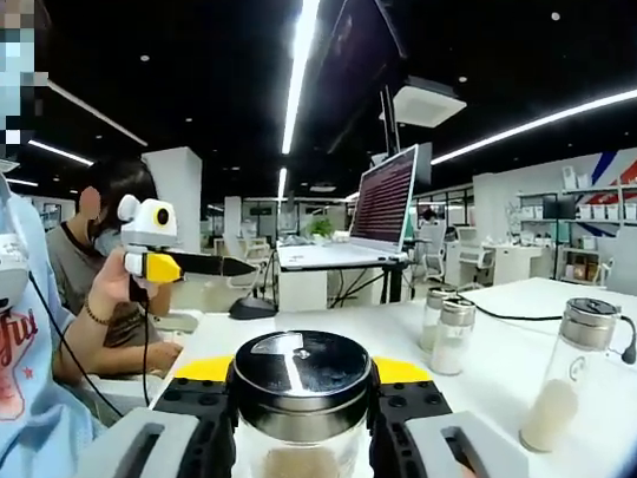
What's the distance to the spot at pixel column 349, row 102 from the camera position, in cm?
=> 63.0
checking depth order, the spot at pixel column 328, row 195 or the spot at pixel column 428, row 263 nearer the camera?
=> spot at pixel column 428, row 263
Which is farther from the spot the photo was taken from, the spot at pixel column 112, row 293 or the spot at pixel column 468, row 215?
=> spot at pixel column 468, row 215
